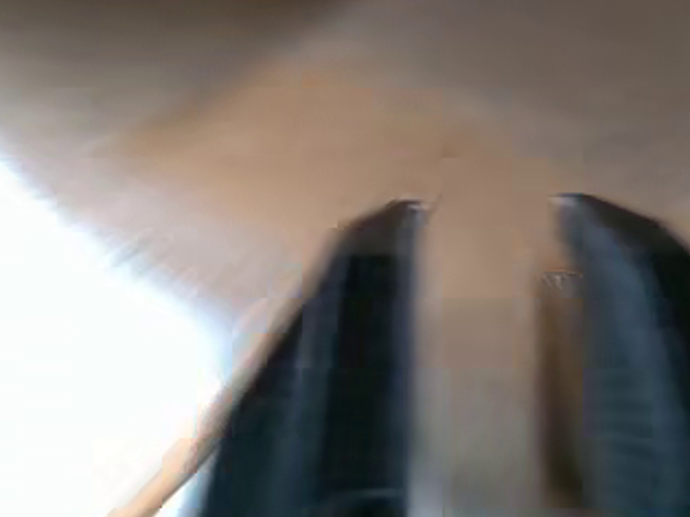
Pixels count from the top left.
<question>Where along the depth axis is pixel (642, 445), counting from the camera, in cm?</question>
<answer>about 6.8 cm</answer>
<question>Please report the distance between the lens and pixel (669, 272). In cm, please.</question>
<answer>about 7.6 cm</answer>
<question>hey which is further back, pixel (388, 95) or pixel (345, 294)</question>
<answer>pixel (388, 95)</answer>
